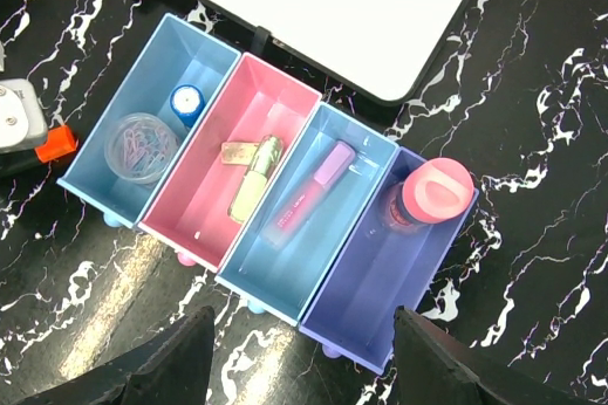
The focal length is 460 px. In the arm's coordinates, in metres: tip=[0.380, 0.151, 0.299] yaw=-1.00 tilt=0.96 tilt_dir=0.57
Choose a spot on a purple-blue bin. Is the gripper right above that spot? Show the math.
Purple-blue bin: at (383, 272)
Where the gripper would land: (303, 307)
Error right in the picture ≈ 0.074 m
Error up in the picture ≈ 0.031 m
Picture right, in the arm's axes = (cos(yaw), sin(yaw)) = (cos(-1.00), sin(-1.00)) = (0.540, -0.841)
Picture up, in the arm's axes = (-sin(yaw), cos(yaw)) = (0.841, 0.540)
Move = error right · picture right + error up · picture up = 0.074 · (0.540, -0.841) + 0.031 · (0.841, 0.540) = (0.066, -0.045) m
Target = tip + move = (0.380, 0.151) + (0.066, -0.045) = (0.446, 0.106) m
Length of the move = √(0.066² + (-0.045)²) = 0.080 m
Lined up (within 0.02 m)? 0.080 ≥ 0.02, so no
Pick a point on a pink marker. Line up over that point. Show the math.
Pink marker: at (296, 210)
Where the gripper would land: (303, 307)
Error right in the picture ≈ -0.005 m
Error up in the picture ≈ 0.088 m
Picture right, in the arm's axes = (cos(yaw), sin(yaw)) = (cos(-1.00), sin(-1.00)) = (0.540, -0.841)
Picture up, in the arm's axes = (-sin(yaw), cos(yaw)) = (0.841, 0.540)
Move = error right · picture right + error up · picture up = -0.005 · (0.540, -0.841) + 0.088 · (0.841, 0.540) = (0.071, 0.052) m
Target = tip + move = (0.380, 0.151) + (0.071, 0.052) = (0.451, 0.203) m
Length of the move = √(0.071² + 0.052²) = 0.088 m
Lined up to begin with (within 0.02 m)? 0.088 ≥ 0.02, so no
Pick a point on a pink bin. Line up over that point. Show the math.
Pink bin: at (260, 102)
Where the gripper would land: (303, 307)
Error right in the picture ≈ -0.039 m
Error up in the picture ≈ 0.194 m
Picture right, in the arm's axes = (cos(yaw), sin(yaw)) = (cos(-1.00), sin(-1.00)) = (0.540, -0.841)
Picture up, in the arm's axes = (-sin(yaw), cos(yaw)) = (0.841, 0.540)
Move = error right · picture right + error up · picture up = -0.039 · (0.540, -0.841) + 0.194 · (0.841, 0.540) = (0.142, 0.138) m
Target = tip + move = (0.380, 0.151) + (0.142, 0.138) = (0.522, 0.289) m
Length of the move = √(0.142² + 0.138²) = 0.198 m
Lined up to begin with (within 0.02 m)? 0.198 ≥ 0.02, so no
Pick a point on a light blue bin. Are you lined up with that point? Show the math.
Light blue bin: at (179, 55)
Where the gripper would land: (303, 307)
Error right in the picture ≈ -0.111 m
Error up in the picture ≈ 0.231 m
Picture right, in the arm's axes = (cos(yaw), sin(yaw)) = (cos(-1.00), sin(-1.00)) = (0.540, -0.841)
Picture up, in the arm's axes = (-sin(yaw), cos(yaw)) = (0.841, 0.540)
Move = error right · picture right + error up · picture up = -0.111 · (0.540, -0.841) + 0.231 · (0.841, 0.540) = (0.134, 0.218) m
Target = tip + move = (0.380, 0.151) + (0.134, 0.218) = (0.514, 0.369) m
Length of the move = √(0.134² + 0.218²) = 0.256 m
Lined up (within 0.02 m)? 0.256 ≥ 0.02, so no
